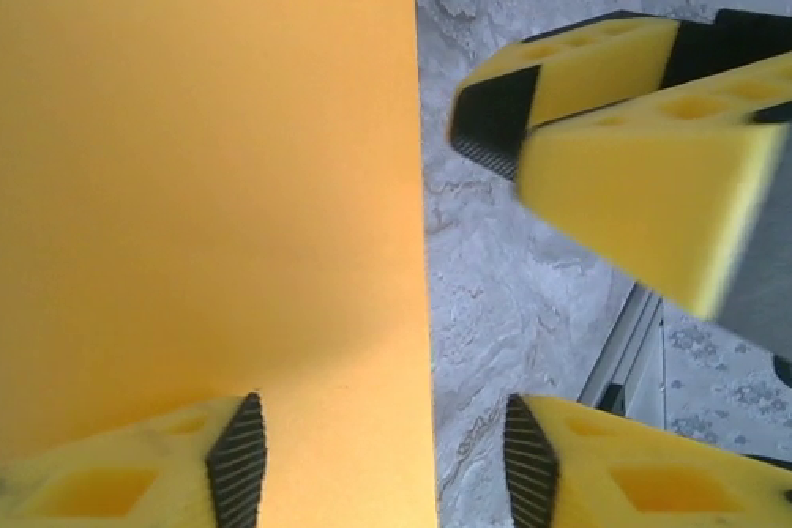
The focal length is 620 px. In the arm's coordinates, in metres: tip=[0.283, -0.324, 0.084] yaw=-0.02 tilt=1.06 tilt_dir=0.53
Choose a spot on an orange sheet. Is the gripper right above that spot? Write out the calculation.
Orange sheet: pixel (158, 54)
Going straight down, the gripper lands at: (229, 392)
Error right in the picture ≈ -0.013 m
Error up in the picture ≈ 0.059 m
Picture right, in the arm's axes = (cos(yaw), sin(yaw)) = (cos(-0.02), sin(-0.02)) = (1.000, -0.020)
Picture up, in the arm's axes = (-sin(yaw), cos(yaw)) = (0.020, 1.000)
Move = error right × picture right + error up × picture up = -0.013 × (1.000, -0.020) + 0.059 × (0.020, 1.000) = (-0.012, 0.059) m
Target = tip + move = (0.283, -0.324) + (-0.012, 0.059) = (0.271, -0.265) m
Length of the move = √((-0.012)² + 0.059²) = 0.060 m
Lined up (within 0.02 m)? 0.060 ≥ 0.02, so no
